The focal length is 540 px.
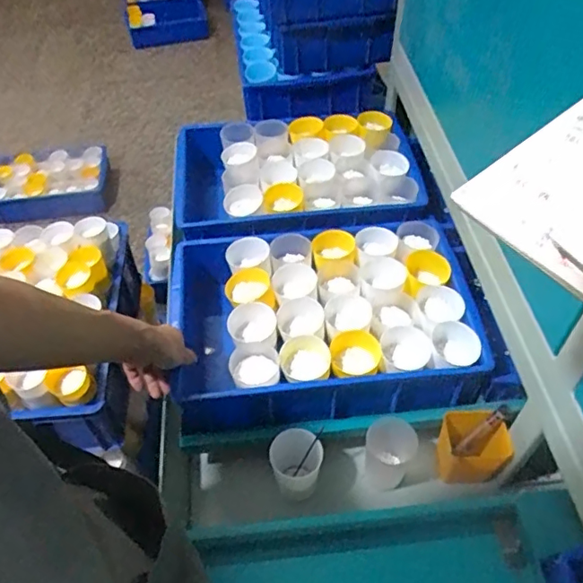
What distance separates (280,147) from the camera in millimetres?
928

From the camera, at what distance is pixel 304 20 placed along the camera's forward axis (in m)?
0.981

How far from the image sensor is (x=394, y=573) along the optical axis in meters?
0.609

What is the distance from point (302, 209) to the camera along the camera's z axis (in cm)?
85.9

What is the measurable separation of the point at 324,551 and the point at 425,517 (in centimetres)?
12.5

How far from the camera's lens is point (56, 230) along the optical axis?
3.470 feet

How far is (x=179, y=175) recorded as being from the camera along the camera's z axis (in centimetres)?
88.0

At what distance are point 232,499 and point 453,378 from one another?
336 mm

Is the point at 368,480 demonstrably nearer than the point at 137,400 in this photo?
Yes

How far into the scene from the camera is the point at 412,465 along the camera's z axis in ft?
2.385

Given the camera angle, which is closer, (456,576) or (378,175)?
(456,576)

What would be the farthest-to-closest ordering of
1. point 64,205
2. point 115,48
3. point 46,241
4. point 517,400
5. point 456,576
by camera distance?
point 115,48
point 64,205
point 46,241
point 517,400
point 456,576

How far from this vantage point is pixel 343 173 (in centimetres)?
91.4

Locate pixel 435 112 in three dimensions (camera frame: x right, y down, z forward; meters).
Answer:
(0.216, -0.269, 0.818)

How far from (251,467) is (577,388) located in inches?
17.03

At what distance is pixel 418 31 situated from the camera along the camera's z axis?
79.9 centimetres

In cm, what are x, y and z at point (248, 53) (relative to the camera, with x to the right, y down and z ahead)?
(-8.6, -48.2, 110.2)

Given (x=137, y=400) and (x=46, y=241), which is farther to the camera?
(x=137, y=400)

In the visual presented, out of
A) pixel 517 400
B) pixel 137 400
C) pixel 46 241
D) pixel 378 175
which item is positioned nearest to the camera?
pixel 517 400

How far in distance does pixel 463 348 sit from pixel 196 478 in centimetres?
39.1

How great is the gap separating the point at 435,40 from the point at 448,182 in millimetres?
192

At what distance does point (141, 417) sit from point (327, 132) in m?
0.696

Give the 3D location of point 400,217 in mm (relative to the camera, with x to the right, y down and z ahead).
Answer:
(166, -113, 829)
